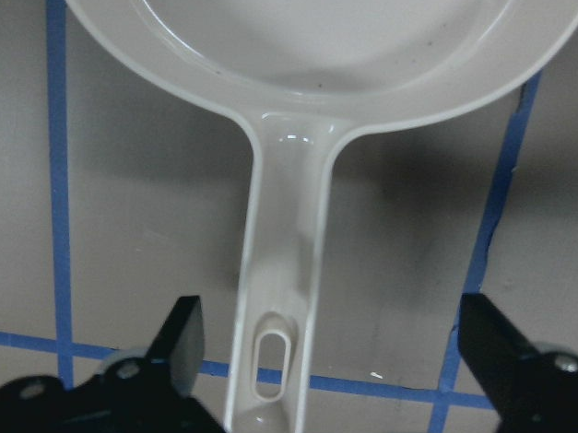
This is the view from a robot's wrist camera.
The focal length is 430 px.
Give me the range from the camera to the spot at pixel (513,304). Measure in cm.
24.9 centimetres
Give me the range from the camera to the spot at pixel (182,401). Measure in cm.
9.5 centimetres
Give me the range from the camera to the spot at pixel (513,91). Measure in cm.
22.0 centimetres
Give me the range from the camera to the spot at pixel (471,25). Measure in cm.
19.8 centimetres
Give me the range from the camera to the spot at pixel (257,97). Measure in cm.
19.1 centimetres
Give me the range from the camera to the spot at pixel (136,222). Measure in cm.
24.0 centimetres
